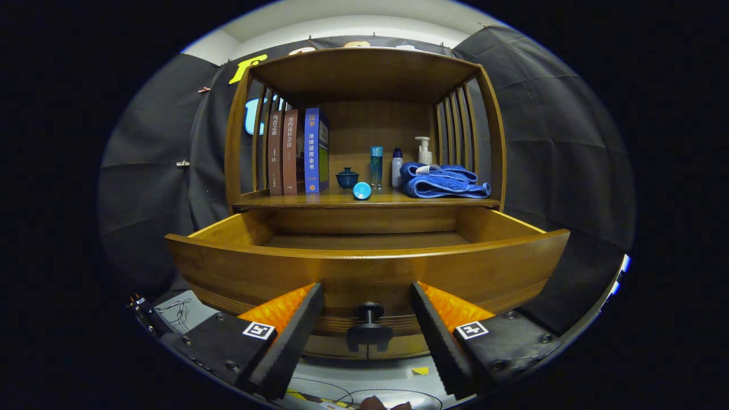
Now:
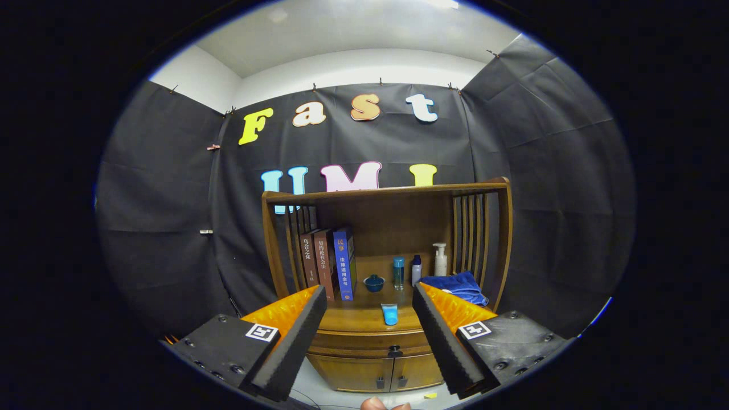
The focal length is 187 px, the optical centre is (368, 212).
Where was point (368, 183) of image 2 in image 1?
hidden
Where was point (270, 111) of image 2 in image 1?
[264, 56]
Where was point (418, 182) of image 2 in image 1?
hidden
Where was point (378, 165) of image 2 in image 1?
hidden
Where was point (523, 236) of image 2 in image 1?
[514, 168]
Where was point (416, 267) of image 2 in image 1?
[396, 160]
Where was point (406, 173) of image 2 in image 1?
hidden
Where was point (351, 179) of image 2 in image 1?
hidden
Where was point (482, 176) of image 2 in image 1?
hidden
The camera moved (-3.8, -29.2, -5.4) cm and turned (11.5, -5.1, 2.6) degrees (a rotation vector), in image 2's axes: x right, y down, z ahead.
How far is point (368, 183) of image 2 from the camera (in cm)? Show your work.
In image 1: hidden, so can't triangulate
Estimated depth ≈ 103.5 cm
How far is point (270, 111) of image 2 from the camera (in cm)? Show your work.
In image 1: (264, 56)
Lens distortion: too large to triangulate
Estimated depth ≈ 105.6 cm
